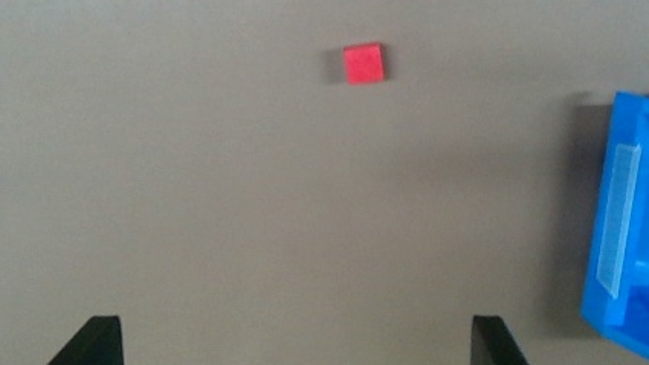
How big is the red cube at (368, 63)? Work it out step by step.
Real size ≈ 3.8 cm
Edge pixels: (344, 65), (382, 62)
Apparent size = √((382 − 344)² + (65 − 62)²) = 38 px
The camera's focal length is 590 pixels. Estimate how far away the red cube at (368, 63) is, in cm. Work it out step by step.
Distance from the camera = focal length × real size ÷ apparent size = 590 × 3.8 ÷ 38 = 59.0 cm
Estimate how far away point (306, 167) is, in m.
0.623
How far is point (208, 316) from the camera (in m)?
0.663
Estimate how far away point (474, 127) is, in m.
0.611
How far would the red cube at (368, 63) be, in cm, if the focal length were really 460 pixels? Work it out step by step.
Distance from the camera = focal length × real size ÷ apparent size = 460 × 3.8 ÷ 38 = 46.0 cm
